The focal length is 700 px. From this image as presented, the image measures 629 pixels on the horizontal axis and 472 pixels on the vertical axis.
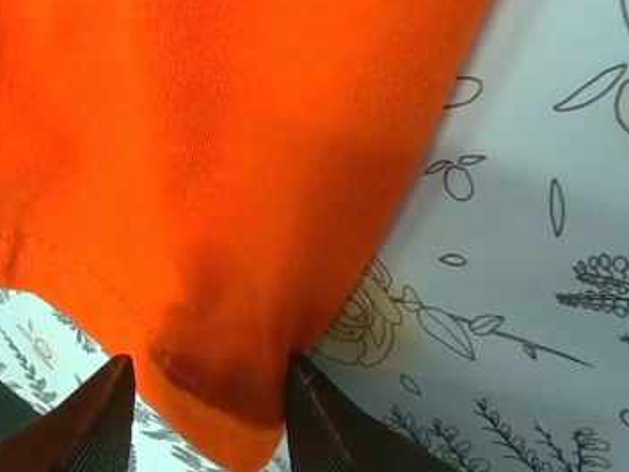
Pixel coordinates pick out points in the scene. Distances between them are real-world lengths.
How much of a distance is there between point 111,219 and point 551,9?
10.0cm

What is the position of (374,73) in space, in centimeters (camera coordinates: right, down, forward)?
(0.8, -2.3, 10.5)

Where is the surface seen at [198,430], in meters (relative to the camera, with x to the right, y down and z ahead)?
(-0.026, 0.044, 0.153)

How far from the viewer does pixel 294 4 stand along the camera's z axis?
107mm

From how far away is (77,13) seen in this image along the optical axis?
135 millimetres

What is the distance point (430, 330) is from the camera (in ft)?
0.42

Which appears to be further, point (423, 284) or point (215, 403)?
point (215, 403)

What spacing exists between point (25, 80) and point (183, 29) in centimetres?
5.2

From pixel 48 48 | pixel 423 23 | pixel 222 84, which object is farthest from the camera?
pixel 48 48

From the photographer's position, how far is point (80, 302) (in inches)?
6.75

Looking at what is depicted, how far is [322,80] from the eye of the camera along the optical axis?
4.31 inches

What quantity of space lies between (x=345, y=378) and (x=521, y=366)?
0.123ft

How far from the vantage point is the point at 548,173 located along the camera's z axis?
0.10m

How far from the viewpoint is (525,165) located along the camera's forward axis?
105 mm

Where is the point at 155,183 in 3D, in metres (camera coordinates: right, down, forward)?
(-0.032, -0.010, 0.137)

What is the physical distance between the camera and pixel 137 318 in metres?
0.16

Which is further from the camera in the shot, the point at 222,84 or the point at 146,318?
the point at 146,318

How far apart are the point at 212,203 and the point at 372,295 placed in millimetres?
34

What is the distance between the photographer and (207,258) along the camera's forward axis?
13.8 cm

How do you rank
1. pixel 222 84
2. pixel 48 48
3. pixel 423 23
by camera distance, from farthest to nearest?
pixel 48 48 > pixel 222 84 > pixel 423 23

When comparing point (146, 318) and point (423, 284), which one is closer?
point (423, 284)

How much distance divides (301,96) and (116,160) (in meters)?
0.05

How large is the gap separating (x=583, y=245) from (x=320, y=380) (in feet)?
0.16
